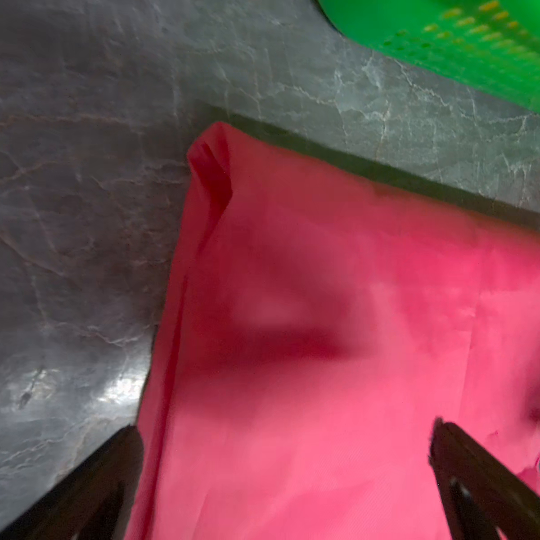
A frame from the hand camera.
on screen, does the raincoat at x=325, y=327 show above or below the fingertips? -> In the 2D image, the raincoat at x=325, y=327 is above the fingertips.
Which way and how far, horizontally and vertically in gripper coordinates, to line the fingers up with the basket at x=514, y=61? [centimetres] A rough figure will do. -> Go 9 centimetres to the right and 10 centimetres up.
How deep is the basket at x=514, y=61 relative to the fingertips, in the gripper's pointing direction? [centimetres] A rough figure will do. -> About 8 centimetres along the axis.
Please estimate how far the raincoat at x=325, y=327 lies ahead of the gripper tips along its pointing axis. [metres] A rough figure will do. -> About 0.04 metres, forward only.
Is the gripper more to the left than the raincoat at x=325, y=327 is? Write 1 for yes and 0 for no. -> 1
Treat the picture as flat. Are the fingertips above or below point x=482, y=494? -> In the picture, the fingertips are above point x=482, y=494.
